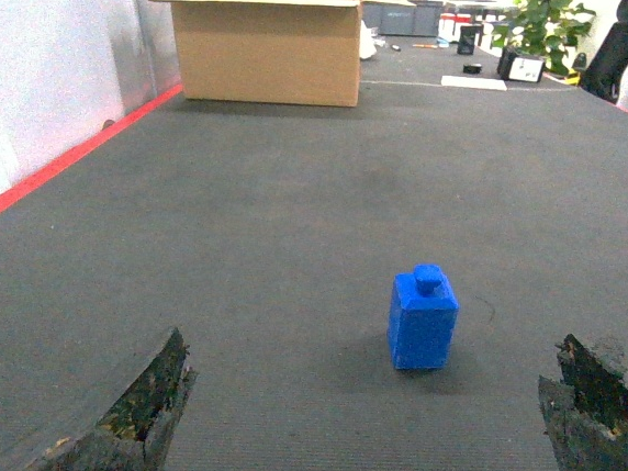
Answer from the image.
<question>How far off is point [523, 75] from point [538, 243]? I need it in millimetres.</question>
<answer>1236 mm</answer>
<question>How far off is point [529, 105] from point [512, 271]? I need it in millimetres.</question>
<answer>927 mm</answer>
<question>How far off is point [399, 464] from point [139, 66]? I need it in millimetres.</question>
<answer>1151 mm</answer>
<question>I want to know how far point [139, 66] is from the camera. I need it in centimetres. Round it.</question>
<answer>116 cm</answer>
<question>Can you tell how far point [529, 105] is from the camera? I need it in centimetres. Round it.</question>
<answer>124 cm</answer>
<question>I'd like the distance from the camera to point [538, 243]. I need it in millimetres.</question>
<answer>564 mm</answer>
